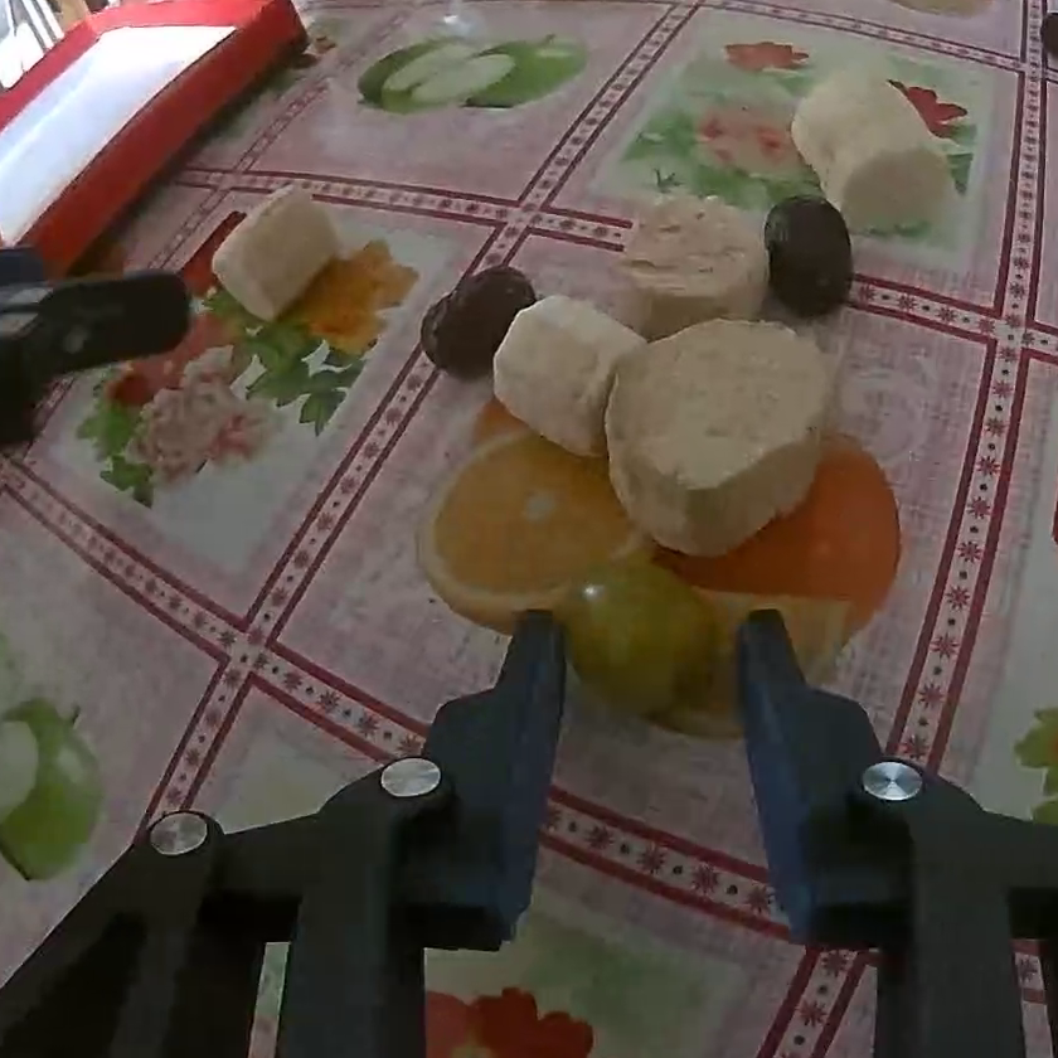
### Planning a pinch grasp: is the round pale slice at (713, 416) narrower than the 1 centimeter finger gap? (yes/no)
No.

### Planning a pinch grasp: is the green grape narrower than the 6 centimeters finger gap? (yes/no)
Yes.

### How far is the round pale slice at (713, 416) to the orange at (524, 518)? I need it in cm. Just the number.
4.6

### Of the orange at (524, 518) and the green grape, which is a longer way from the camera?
orange

